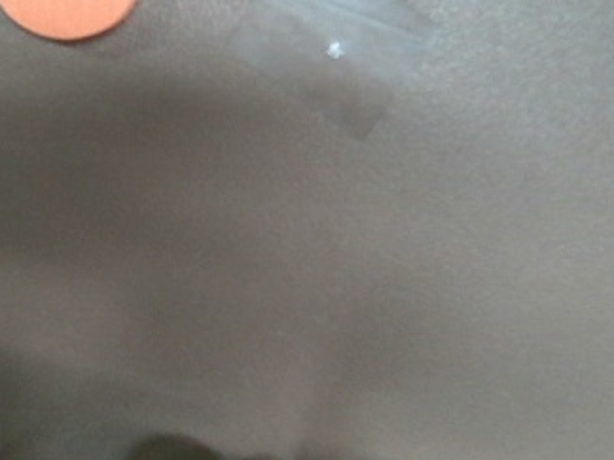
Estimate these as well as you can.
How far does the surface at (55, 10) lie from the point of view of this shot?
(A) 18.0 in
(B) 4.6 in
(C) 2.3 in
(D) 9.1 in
(B) 4.6 in

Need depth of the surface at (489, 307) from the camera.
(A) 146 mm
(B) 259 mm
(A) 146 mm

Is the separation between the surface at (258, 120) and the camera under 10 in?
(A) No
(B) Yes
(B) Yes

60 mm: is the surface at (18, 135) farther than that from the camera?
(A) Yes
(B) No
(A) Yes

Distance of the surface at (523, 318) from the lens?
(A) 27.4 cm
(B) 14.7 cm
(B) 14.7 cm

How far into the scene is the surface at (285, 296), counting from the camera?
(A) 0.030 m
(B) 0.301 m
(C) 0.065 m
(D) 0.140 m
(D) 0.140 m

